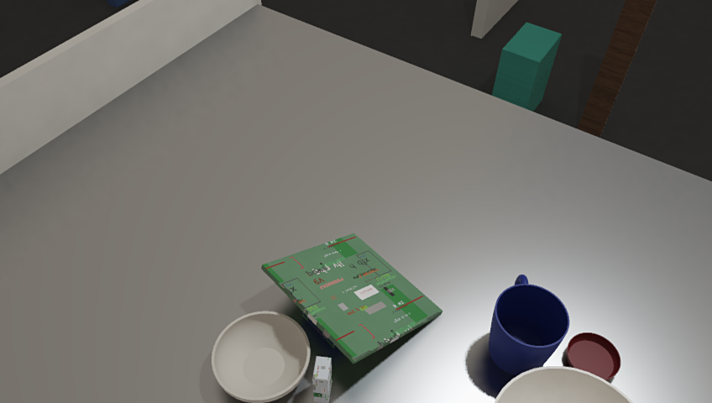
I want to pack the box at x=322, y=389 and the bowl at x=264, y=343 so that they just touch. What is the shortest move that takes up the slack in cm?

1.1 centimeters

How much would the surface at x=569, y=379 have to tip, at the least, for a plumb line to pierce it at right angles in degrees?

61 deg

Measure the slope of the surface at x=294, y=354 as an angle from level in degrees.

32 deg

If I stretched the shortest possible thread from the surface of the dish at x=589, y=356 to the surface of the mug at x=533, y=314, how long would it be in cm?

2.0 centimeters

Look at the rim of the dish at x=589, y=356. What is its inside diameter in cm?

6.2 centimeters

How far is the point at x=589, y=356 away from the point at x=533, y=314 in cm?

8.5 centimeters

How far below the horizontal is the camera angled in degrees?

48 deg

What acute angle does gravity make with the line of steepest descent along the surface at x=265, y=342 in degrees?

66 deg

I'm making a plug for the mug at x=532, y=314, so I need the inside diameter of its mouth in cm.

8.1 centimeters

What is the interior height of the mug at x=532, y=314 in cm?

7.9 centimeters

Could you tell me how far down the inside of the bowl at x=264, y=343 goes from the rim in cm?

3.2 centimeters

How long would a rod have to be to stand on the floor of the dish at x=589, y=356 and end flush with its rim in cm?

1.2 centimeters

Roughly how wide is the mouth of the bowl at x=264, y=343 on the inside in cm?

10.8 centimeters

